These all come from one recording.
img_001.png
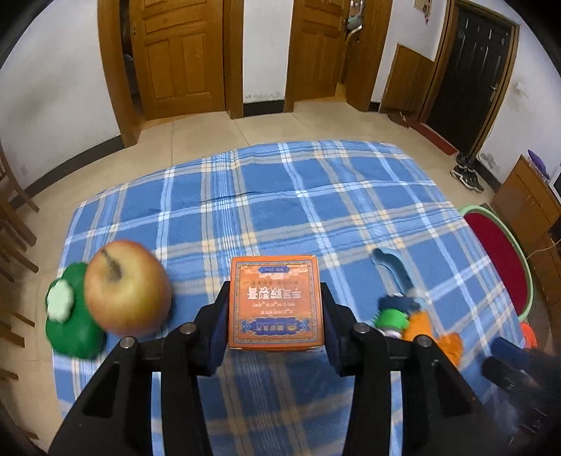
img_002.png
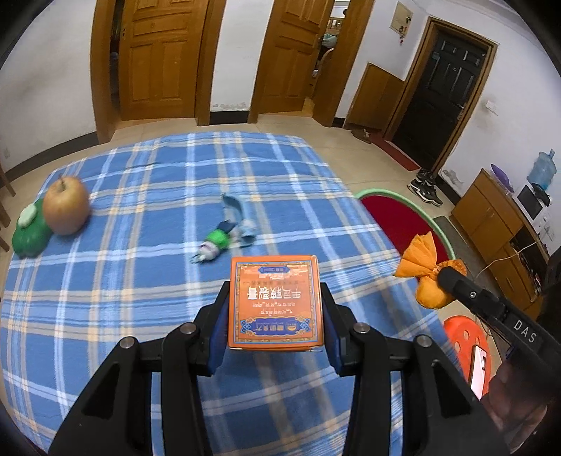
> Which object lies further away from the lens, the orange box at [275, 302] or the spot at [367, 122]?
The spot at [367, 122].
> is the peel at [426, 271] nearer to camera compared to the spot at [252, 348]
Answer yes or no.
No.
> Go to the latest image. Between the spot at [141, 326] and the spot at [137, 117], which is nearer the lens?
The spot at [141, 326].
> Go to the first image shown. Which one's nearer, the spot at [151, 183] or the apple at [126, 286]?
The apple at [126, 286].
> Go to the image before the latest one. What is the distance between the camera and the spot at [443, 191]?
47.0 inches.
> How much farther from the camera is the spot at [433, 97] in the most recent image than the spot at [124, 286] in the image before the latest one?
63.8 inches.
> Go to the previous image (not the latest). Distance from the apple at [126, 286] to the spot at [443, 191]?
67.5 inches.
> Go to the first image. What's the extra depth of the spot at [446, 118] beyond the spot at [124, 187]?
61.0 inches.
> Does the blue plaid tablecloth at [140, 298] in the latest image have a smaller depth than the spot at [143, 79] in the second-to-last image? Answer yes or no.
Yes.
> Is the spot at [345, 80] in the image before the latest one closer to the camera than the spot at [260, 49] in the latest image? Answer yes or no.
No.
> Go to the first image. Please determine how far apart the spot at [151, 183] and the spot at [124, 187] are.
1.7 inches.
